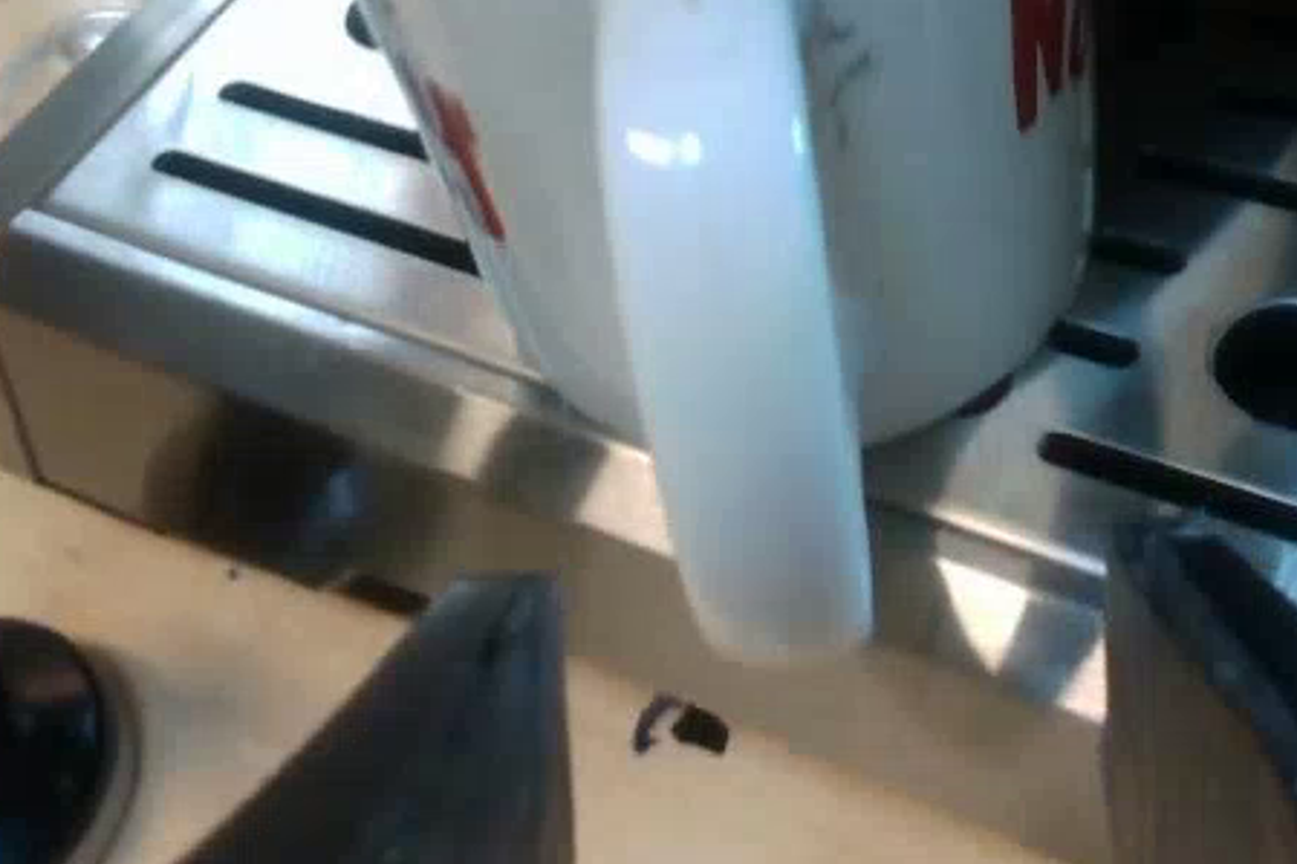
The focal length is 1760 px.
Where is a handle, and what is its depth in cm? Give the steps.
Position in the image: (703, 102)
Edges: (619, 294), (825, 266)
Size in pixels = sqrt((825 - 619)^2 + (294 - 266)^2) = 208 px
Real size: about 1.5 cm
Distance = focal length * real size / size in pixels = 1760 * 1.5 / 208 = 12.7 cm
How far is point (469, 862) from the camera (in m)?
0.098
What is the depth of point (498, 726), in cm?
10.6
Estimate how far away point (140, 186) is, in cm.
25.9
